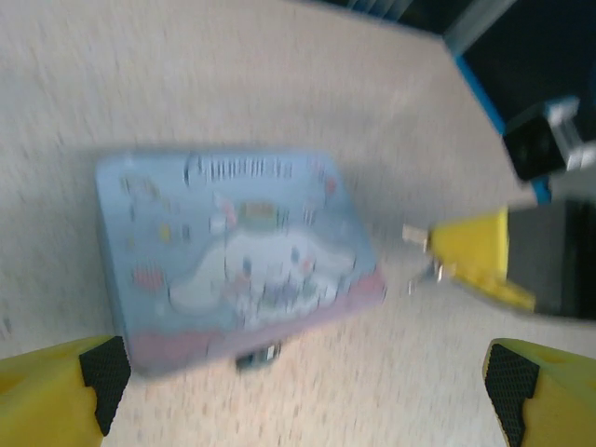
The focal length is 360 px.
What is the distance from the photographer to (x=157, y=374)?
17.3cm

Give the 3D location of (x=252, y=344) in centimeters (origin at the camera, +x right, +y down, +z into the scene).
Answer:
(-2.5, 6.7, 19.9)

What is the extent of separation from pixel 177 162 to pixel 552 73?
701 millimetres

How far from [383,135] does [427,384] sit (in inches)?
11.96

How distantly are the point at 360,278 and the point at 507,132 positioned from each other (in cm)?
14.2

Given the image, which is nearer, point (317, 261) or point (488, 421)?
point (317, 261)

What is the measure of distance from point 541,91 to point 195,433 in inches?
29.78

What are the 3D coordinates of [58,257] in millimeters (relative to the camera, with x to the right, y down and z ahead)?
(-161, 23, 241)

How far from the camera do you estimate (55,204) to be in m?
0.255

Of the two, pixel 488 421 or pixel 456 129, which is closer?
pixel 488 421

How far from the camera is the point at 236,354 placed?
0.633 feet

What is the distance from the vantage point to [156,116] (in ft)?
1.080

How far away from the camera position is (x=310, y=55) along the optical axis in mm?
488

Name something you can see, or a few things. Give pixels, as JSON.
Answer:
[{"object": "tiny dark padlock", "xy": [256, 356]}]

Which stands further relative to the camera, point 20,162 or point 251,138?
point 251,138

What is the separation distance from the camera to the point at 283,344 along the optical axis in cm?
28.6

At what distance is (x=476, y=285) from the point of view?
203mm

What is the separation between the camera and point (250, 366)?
26.6cm
